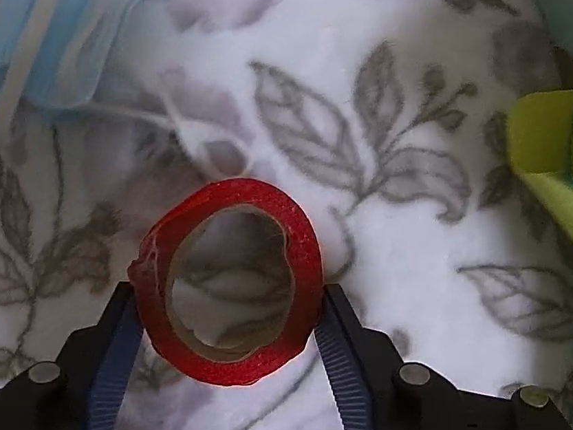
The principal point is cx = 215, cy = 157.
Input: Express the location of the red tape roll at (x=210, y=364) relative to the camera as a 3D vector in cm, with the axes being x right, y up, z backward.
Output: [-0.4, -5.1, -11.0]
